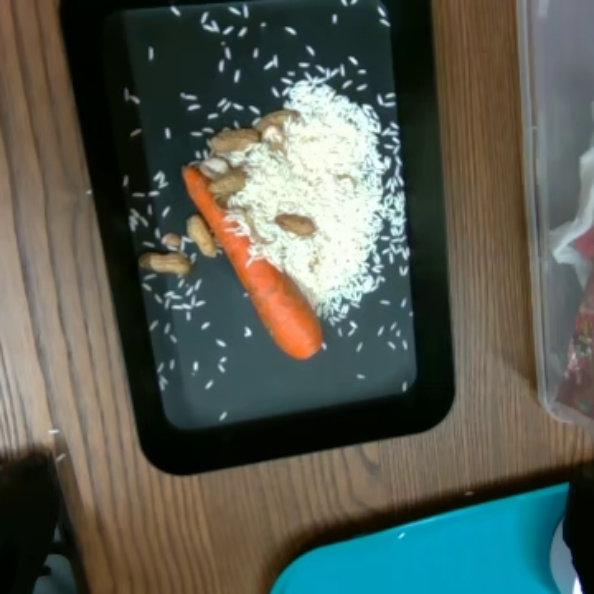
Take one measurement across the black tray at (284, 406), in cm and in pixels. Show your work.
Real size ≈ 20.4 cm
Edges: (103, 238), (442, 213)
Size in pixels = √((442 - 103)² + (238 - 213)²) = 340 px
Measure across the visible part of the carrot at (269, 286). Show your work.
Real size ≈ 12.6 cm
Edges: (194, 167), (312, 354)
Size in pixels = √((312 - 194)² + (354 - 167)²) = 221 px
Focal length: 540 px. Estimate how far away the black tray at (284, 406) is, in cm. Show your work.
Distance = focal length · real size / size in pixels = 540 · 20.4 / 340 = 32.4 cm
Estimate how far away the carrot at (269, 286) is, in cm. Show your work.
Distance = focal length · real size / size in pixels = 540 · 12.6 / 221 = 30.8 cm
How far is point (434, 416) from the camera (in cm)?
36.0
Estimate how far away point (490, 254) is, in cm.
35.1
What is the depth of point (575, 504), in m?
0.093
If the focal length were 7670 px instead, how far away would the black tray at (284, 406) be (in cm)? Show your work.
Distance = focal length · real size / size in pixels = 7670 · 20.4 / 340 = 460.2 cm
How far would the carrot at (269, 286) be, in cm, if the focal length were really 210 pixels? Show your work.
Distance = focal length · real size / size in pixels = 210 · 12.6 / 221 = 12.0 cm
